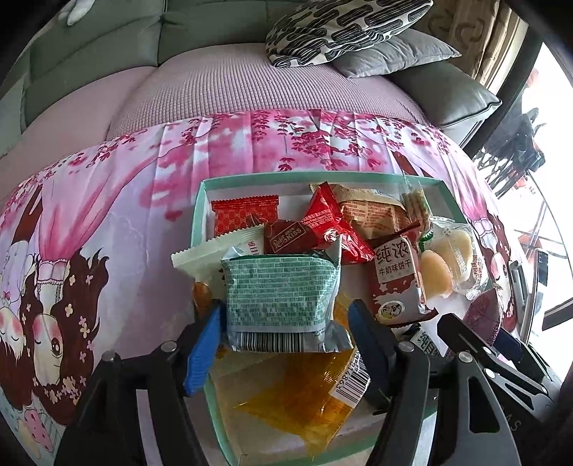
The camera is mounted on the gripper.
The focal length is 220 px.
[request] How much farther from the camera is the surface at x=137, y=317 than the surface at x=357, y=400 in meters? Round it.
[reply] 0.04
[request] How much farther from the camera is the surface at x=208, y=198 than the surface at x=349, y=261 in meters? Round it.
[reply] 0.03
[request] How much farther from the camera is the surface at x=204, y=88 than the surface at x=449, y=308 in meters? Round it.
[reply] 0.13
